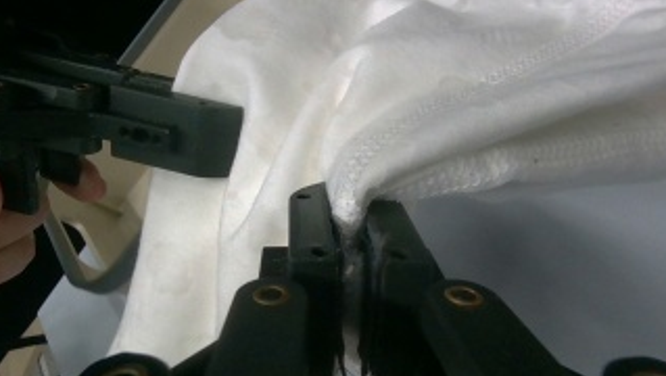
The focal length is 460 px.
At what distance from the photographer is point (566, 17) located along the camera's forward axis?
0.458 ft

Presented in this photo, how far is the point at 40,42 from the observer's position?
0.538 ft

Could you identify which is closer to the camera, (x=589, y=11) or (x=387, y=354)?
(x=387, y=354)

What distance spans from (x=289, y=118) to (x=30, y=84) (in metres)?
0.073

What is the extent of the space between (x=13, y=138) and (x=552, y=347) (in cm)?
23.4

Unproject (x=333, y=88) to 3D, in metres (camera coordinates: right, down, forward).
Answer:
(0.000, -0.030, 0.138)

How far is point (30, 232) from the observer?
7.04 inches

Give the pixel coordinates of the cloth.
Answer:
(481, 107)

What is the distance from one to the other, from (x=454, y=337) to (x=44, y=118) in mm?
121

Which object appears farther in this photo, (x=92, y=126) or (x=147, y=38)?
(x=147, y=38)

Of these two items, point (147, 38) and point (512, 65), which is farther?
point (147, 38)

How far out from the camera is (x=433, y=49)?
133 mm

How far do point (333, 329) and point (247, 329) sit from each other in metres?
0.021

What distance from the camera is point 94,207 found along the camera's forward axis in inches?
16.24

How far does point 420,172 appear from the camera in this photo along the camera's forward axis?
10.0cm

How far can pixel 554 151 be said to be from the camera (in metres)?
0.111

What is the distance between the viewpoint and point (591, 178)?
116mm

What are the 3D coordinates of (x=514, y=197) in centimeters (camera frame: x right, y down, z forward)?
(10.0, 0.5, 26.1)
